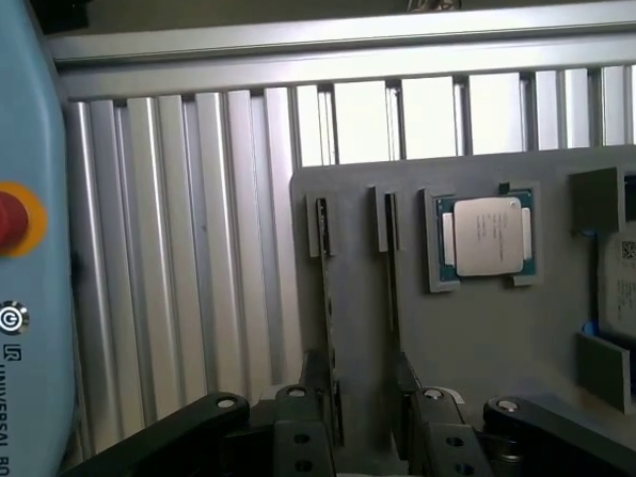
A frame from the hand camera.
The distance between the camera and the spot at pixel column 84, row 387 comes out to two hundred fifty-two millimetres.
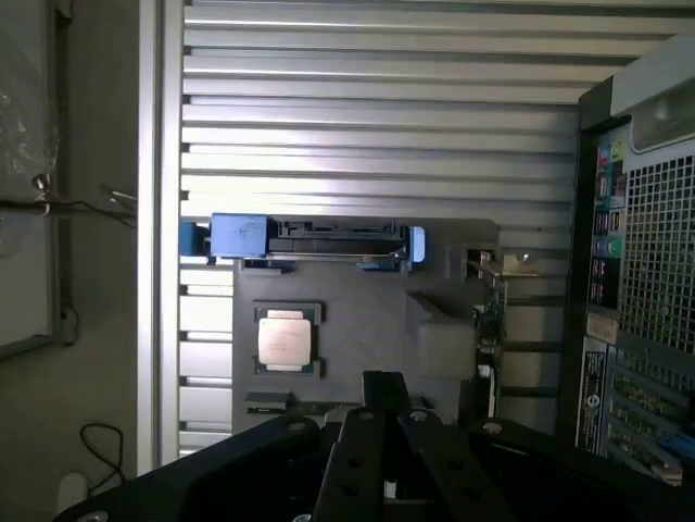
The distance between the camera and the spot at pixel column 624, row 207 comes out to two hundred ninety-five millimetres.
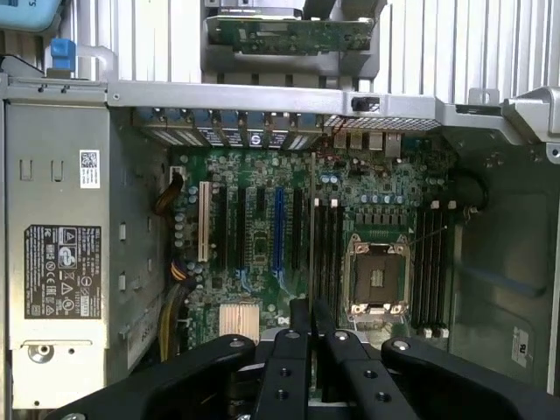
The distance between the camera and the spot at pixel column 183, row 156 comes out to three hundred seventy-six millimetres.
